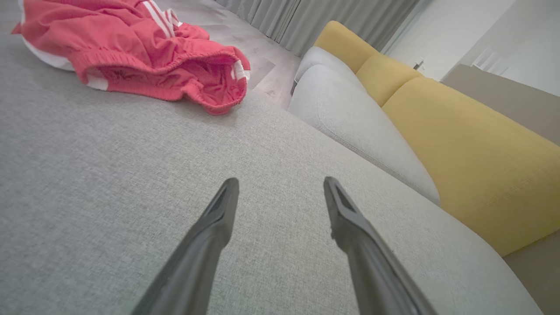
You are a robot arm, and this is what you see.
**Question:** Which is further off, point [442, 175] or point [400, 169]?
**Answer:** Point [442, 175]

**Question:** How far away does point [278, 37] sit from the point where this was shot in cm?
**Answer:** 330.3 centimeters

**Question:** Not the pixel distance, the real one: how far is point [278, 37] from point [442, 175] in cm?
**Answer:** 328.5 centimeters

